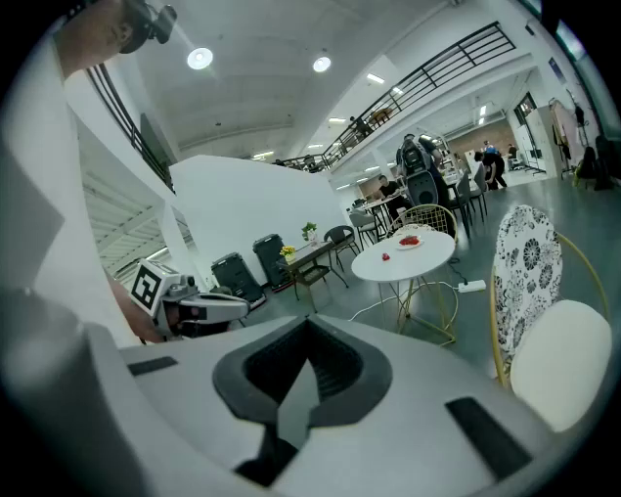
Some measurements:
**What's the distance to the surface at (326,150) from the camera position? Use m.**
5.83 m

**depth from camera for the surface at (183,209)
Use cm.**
258 cm

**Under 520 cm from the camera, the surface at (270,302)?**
yes

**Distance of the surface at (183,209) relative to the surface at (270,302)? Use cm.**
272 cm

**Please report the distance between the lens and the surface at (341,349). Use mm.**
63 mm

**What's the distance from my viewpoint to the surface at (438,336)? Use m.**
0.70 m

